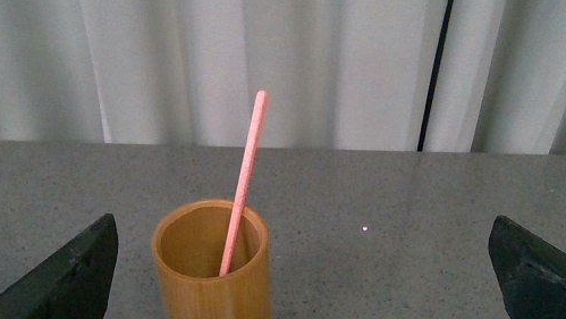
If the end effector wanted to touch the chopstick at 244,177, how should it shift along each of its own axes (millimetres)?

19 mm to the left, then 129 mm down, then 193 mm forward

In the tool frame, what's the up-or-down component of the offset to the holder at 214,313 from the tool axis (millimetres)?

183 mm down

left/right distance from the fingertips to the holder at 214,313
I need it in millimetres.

36 mm to the left

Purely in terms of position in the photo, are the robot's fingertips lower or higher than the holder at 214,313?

higher

